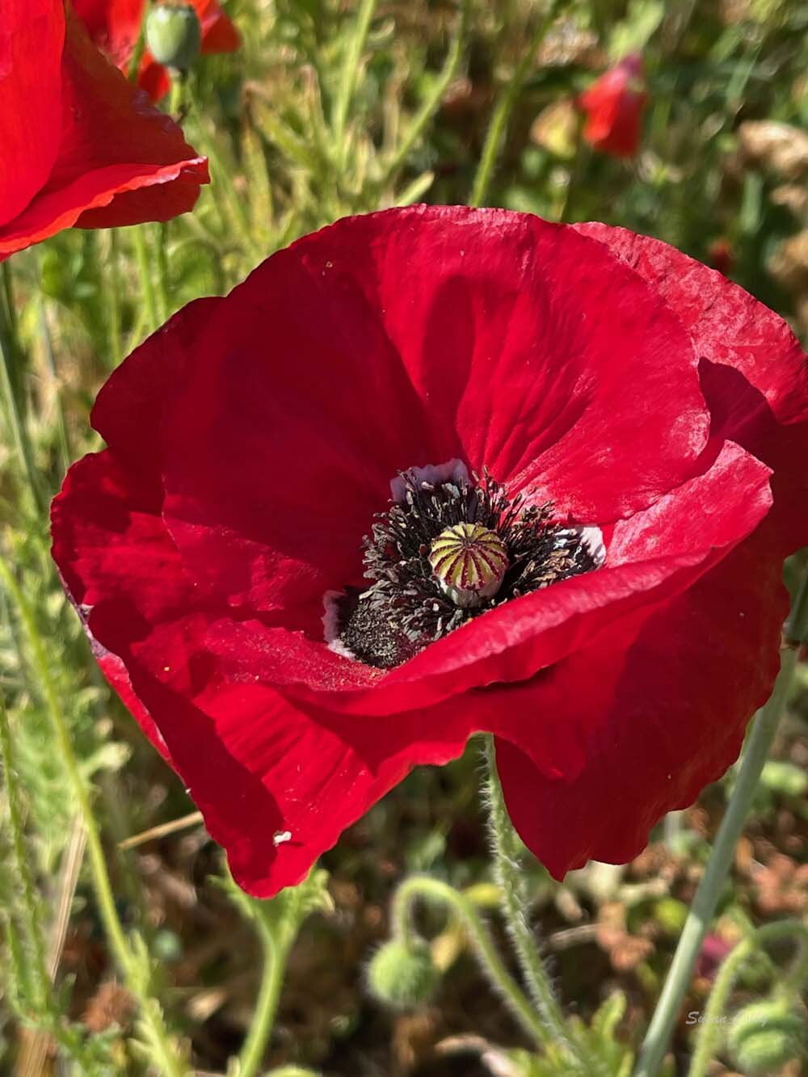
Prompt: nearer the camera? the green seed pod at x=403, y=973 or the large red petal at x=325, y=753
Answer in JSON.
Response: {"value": "large red petal"}

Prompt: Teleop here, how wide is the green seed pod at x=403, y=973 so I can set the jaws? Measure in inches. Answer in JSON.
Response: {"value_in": 0.4}

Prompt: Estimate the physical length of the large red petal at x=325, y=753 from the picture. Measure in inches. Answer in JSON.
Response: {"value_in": 2.5}

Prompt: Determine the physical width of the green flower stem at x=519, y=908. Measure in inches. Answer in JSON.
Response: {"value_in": 0.1}

